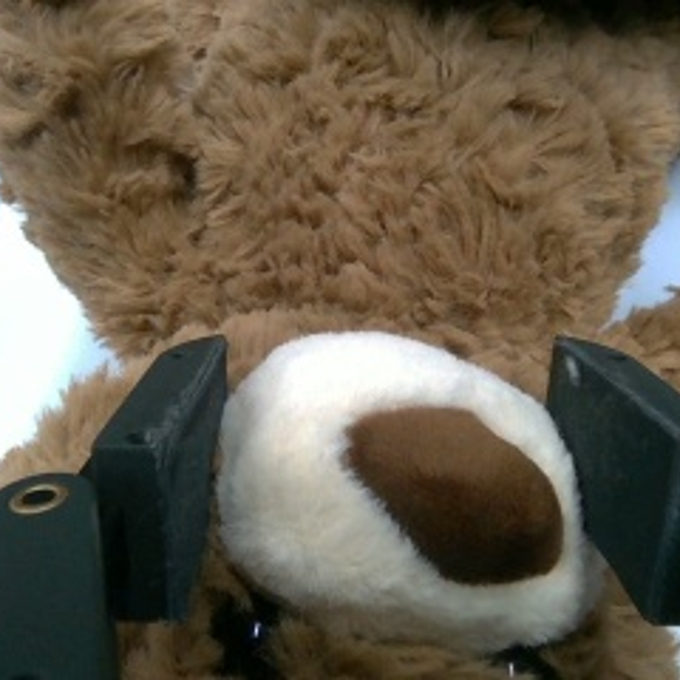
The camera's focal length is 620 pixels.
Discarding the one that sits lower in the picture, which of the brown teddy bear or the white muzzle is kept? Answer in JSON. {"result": "the brown teddy bear"}
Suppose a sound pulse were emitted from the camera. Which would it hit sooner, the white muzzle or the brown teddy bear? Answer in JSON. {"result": "the white muzzle"}
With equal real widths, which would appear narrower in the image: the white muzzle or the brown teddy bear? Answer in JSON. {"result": "the brown teddy bear"}
